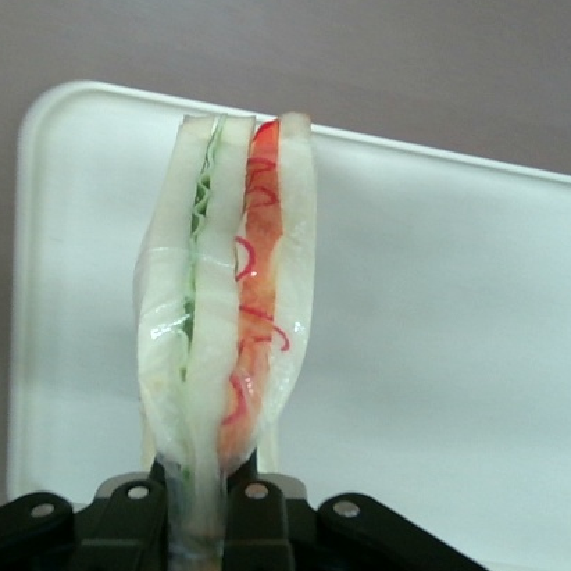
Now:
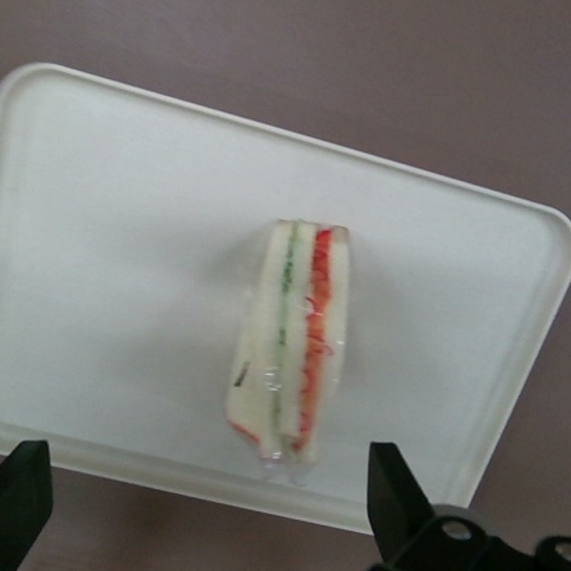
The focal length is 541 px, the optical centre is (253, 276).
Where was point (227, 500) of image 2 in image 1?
hidden
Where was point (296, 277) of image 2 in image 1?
moved
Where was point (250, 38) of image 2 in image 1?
[349, 23]
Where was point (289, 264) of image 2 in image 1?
moved
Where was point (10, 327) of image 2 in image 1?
[68, 398]
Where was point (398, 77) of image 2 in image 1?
[544, 58]
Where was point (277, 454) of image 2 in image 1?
moved
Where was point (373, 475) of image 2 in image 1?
on the gripper
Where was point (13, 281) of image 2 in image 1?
[67, 346]
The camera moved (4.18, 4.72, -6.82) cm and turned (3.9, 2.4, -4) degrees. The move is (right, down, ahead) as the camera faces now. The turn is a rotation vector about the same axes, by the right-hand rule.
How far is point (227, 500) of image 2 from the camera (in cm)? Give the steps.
In image 1: hidden, so can't triangulate
Estimated depth ~ 40.3 cm
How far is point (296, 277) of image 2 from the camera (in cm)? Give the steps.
In image 1: it moved, so can't triangulate
Estimated depth ~ 30.2 cm
